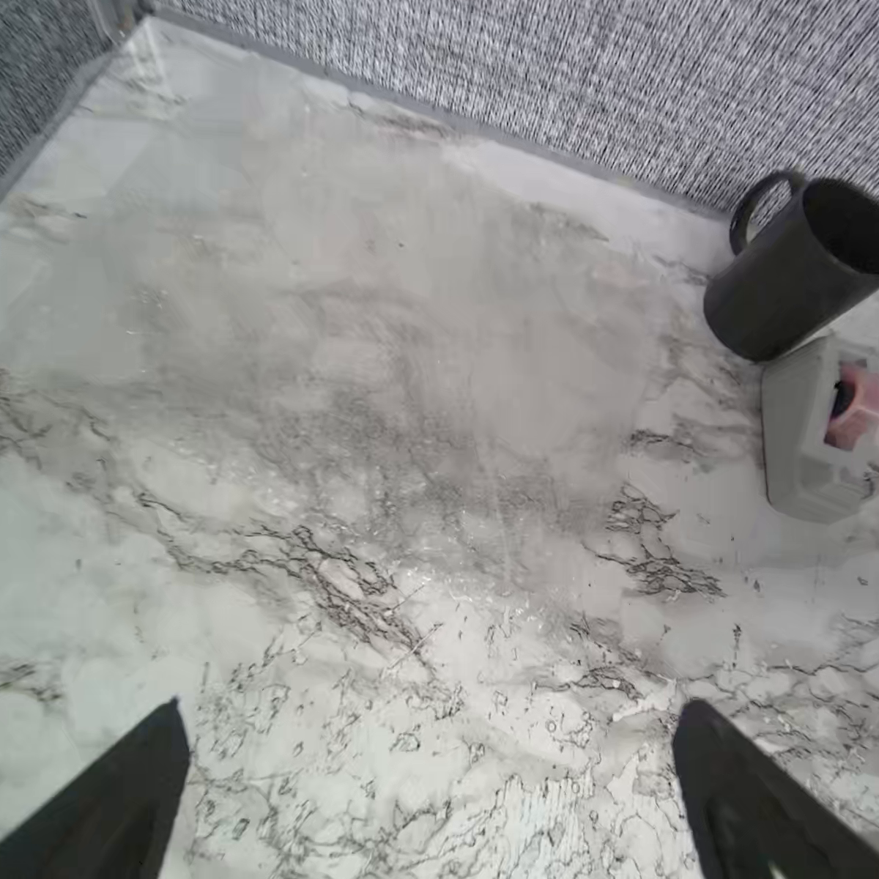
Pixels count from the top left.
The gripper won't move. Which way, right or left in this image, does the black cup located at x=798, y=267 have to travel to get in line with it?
left
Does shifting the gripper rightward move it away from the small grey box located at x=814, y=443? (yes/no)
no
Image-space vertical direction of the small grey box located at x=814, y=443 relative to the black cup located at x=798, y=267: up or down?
down
